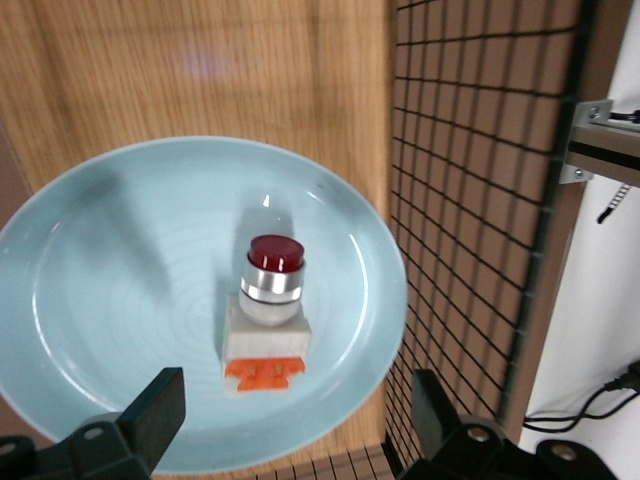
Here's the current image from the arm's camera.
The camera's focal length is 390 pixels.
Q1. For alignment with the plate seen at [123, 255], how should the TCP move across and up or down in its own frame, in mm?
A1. Left by 77 millimetres, then up by 57 millimetres

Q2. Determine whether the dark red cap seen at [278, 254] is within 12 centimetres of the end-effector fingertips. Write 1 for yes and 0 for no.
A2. 1

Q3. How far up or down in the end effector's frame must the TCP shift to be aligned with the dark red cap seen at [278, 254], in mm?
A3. Up by 58 millimetres

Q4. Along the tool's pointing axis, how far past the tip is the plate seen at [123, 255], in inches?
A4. 0.4 inches

